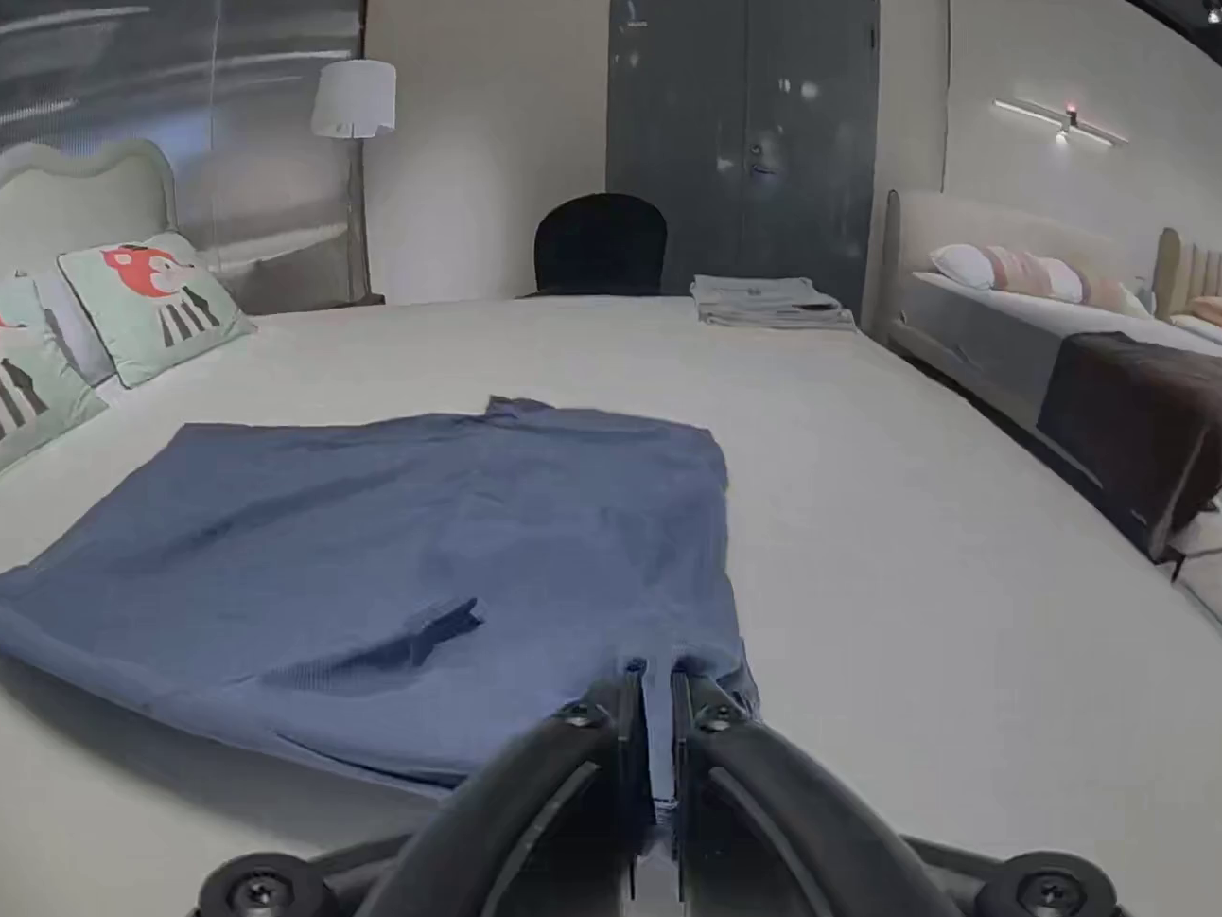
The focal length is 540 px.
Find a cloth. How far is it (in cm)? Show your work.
Location: (794, 303)
Endpoints: (695, 300), (839, 304)
Apparent span = √((839 − 695)² + (304 − 300)²) = 144 px
Real span ≈ 29.0 cm
Depth = focal length × real span / apparent span = 540 × 29.0 / 144 = 108.8 cm
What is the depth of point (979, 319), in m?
1.894
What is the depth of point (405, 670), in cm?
19.4
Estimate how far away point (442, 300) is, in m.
2.656
